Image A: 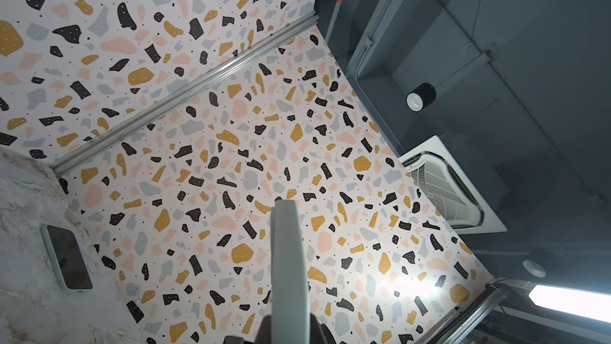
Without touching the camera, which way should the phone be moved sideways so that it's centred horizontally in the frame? right
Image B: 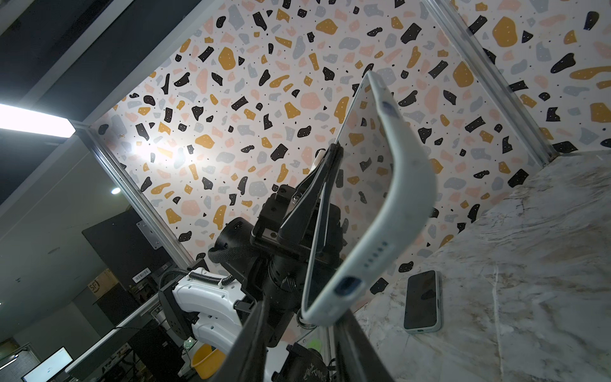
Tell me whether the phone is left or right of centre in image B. right
